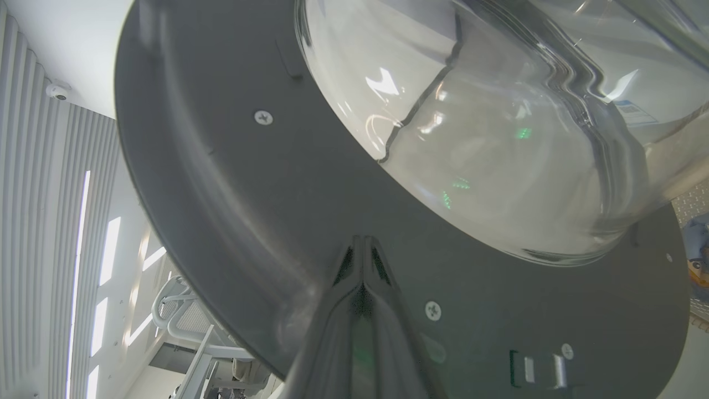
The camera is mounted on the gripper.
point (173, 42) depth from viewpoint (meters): 0.129
